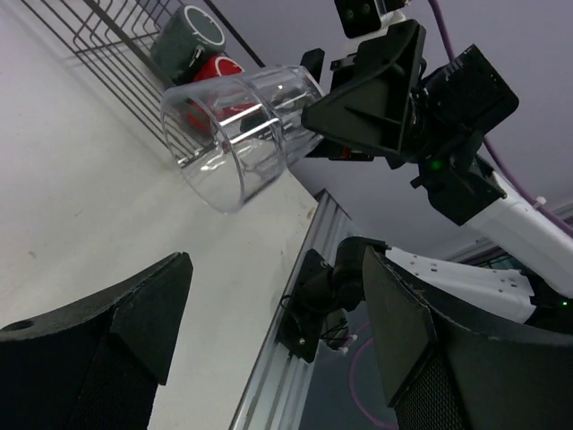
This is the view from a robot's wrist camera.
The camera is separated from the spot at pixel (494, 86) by 29.4 centimetres.
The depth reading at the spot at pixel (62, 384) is 7.5 centimetres.
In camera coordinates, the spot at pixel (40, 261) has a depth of 32.4 centimetres.
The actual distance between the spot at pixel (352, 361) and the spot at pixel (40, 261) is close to 47.8 centimetres.
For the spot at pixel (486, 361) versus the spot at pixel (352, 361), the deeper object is the spot at pixel (352, 361).
